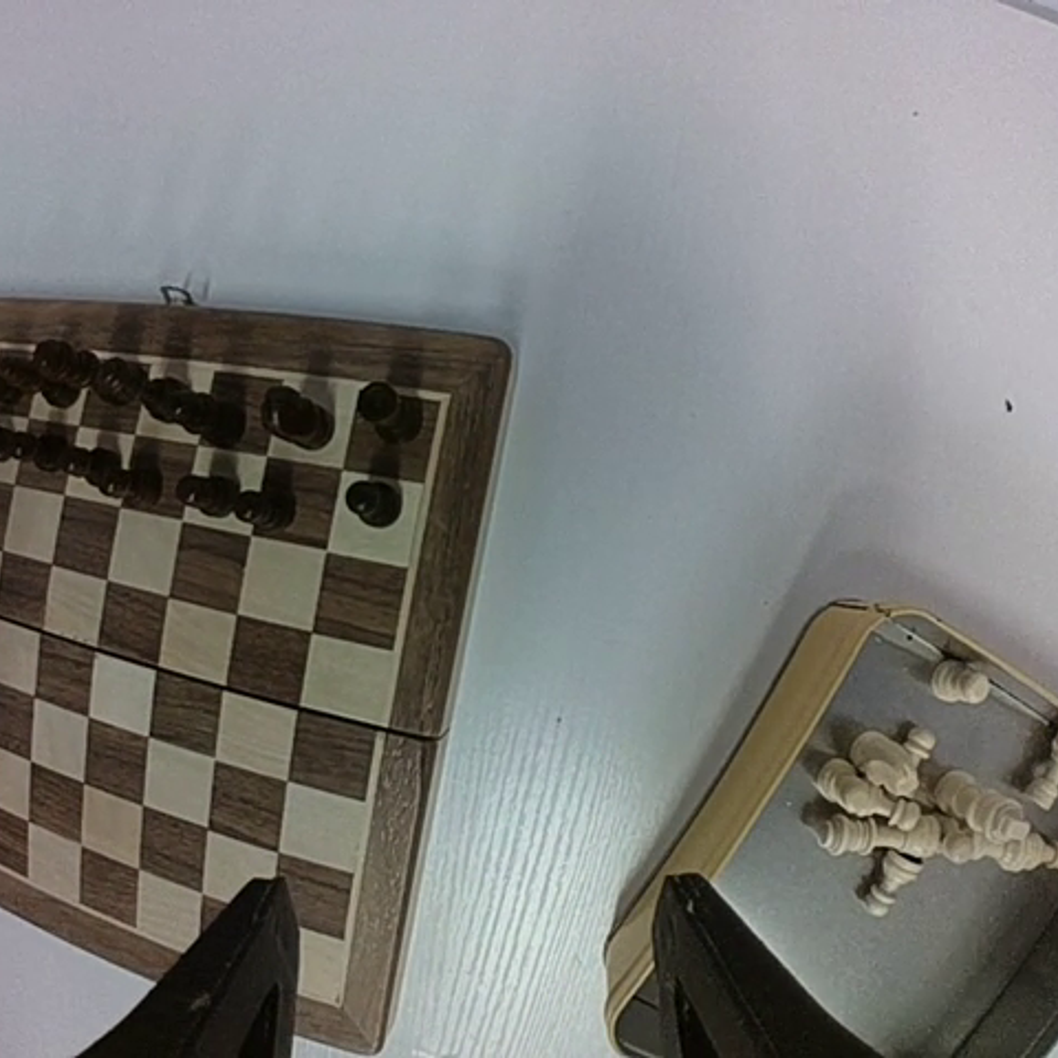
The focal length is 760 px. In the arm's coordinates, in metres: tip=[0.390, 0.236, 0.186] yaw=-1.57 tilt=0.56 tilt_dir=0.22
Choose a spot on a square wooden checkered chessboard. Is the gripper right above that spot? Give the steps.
Square wooden checkered chessboard: pixel (175, 704)
Spot straight below the gripper: (546, 708)
Gap right in the image: about -0.141 m
Gap up in the image: about 0.002 m
Image right, in the arm's axes = (cos(yaw), sin(yaw)) = (cos(-1.57), sin(-1.57)) = (0.001, -1.000)
Image up, in the arm's axes = (-sin(yaw), cos(yaw)) = (1.000, 0.001)
Move = gap right * image right + gap up * image up = -0.141 * (0.001, -1.000) + 0.002 * (1.000, 0.001) = (0.002, 0.141) m
Target = tip + move = (0.390, 0.236) + (0.002, 0.141) = (0.392, 0.377) m
Length of the move = sqrt(0.002^2 + 0.141^2) = 0.141 m
Lined up (within 0.02 m)? 0.141 >= 0.02, so no
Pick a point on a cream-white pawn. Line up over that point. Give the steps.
Cream-white pawn: pixel (959, 682)
Spot straight below the gripper: (546, 708)
Gap right in the image: about 0.155 m
Gap up in the image: about 0.004 m
Image right, in the arm's axes = (cos(yaw), sin(yaw)) = (cos(-1.57), sin(-1.57)) = (0.001, -1.000)
Image up, in the arm's axes = (-sin(yaw), cos(yaw)) = (1.000, 0.001)
Move = gap right * image right + gap up * image up = 0.155 * (0.001, -1.000) + 0.004 * (1.000, 0.001) = (0.004, -0.155) m
Target = tip + move = (0.390, 0.236) + (0.004, -0.155) = (0.394, 0.081) m
Length of the move = sqrt(0.004^2 + (-0.155)^2) = 0.155 m
Lined up to begin with (within 0.02 m)? 0.155 >= 0.02, so no
